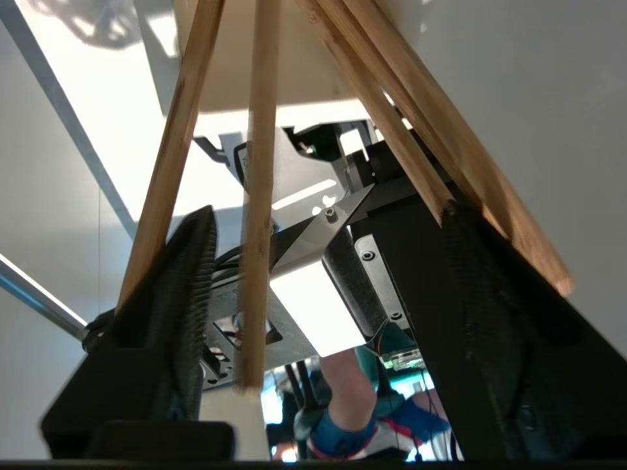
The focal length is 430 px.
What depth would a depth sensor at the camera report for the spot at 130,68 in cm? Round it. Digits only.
77
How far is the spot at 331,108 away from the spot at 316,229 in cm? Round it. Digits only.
22
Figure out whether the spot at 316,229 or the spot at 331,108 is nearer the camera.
spot at 331,108
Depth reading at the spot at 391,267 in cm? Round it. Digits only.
33
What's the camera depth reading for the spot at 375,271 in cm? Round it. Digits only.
37
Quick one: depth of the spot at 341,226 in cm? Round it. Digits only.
36
